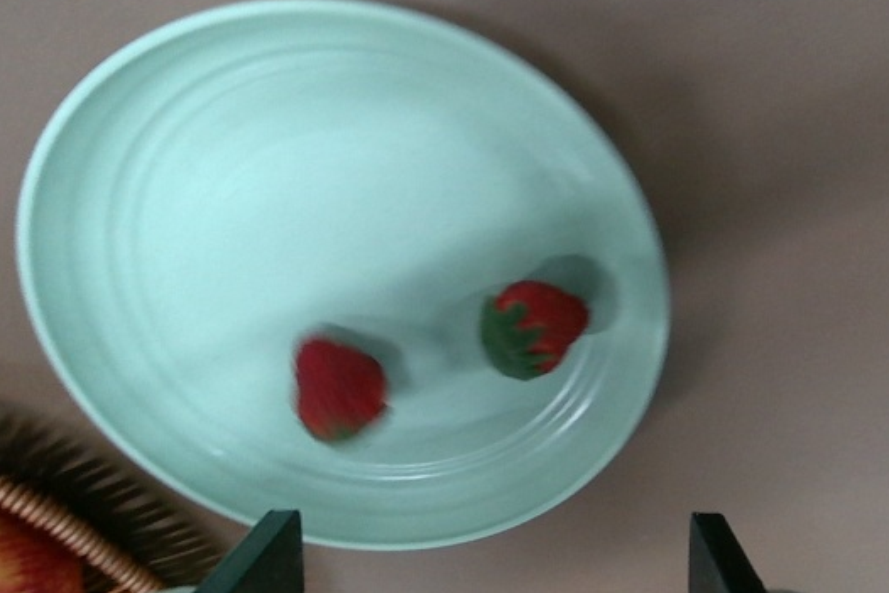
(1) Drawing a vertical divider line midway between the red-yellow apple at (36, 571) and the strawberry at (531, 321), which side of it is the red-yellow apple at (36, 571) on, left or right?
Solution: left
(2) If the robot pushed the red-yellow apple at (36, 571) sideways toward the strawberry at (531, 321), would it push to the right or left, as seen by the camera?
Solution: right
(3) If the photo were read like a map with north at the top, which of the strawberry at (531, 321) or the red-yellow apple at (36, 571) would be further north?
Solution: the strawberry
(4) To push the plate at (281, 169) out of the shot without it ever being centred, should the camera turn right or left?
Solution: right
